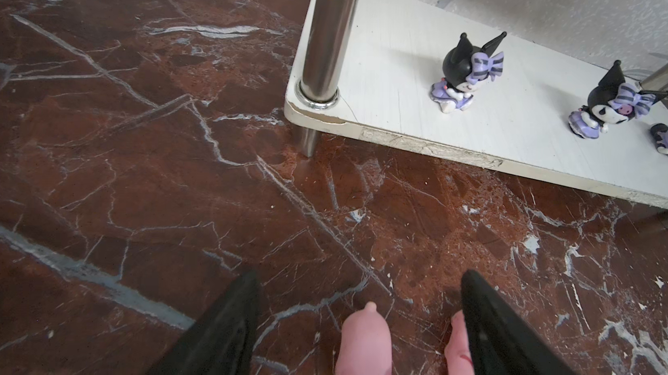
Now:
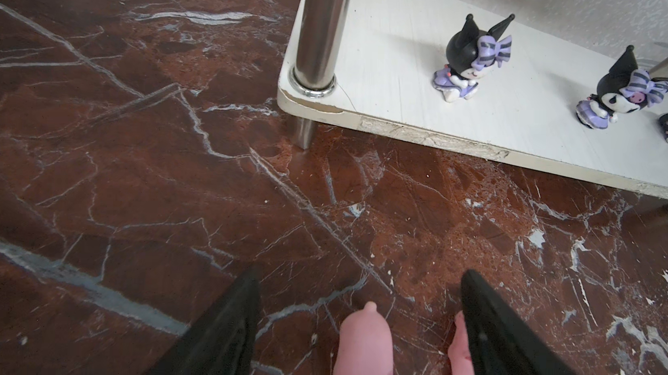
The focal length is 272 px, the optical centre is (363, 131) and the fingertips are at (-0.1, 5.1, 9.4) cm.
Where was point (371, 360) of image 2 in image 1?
[371, 358]
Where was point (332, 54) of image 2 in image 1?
[336, 68]
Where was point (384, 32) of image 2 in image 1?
[385, 46]
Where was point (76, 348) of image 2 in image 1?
[97, 341]
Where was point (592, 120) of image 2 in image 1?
[584, 130]
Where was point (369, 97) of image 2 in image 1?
[370, 108]
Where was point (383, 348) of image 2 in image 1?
[382, 347]
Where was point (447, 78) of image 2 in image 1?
[444, 90]
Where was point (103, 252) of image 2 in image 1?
[122, 253]
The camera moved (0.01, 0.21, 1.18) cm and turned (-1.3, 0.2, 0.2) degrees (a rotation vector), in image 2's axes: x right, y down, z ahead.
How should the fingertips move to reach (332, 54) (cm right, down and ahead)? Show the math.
Same point in image 1: (336, 68)
Lens distortion: small, but non-square pixels can throw off triangulation
Depth: about 15.3 cm
Right of the camera: about -1.8 cm
Down from the camera: about -4.1 cm
From the fingertips = (right, down, depth) - fingertips = (-1.8, -4.1, 15.3) - (-0.1, 5.1, 9.4) = (-1.7, -9.2, 5.9) cm
Between the fingers? no
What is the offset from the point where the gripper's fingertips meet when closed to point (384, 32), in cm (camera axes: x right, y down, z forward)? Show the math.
Same point in image 1: (385, 46)
Lens distortion: small
Corrected for the turn = (385, 46) rotated by (1.3, -0.2, -0.2) degrees = (384, 39)
Disparity in y = 39 - 32 = 7 px, too small to triangulate
Depth: about 23.4 cm
Right of the camera: about 1.8 cm
Down from the camera: about -8.0 cm
From the fingertips = (right, down, depth) - fingertips = (1.8, -8.0, 23.4) - (-0.1, 5.1, 9.4) = (1.9, -13.1, 14.0) cm
Between the fingers? no
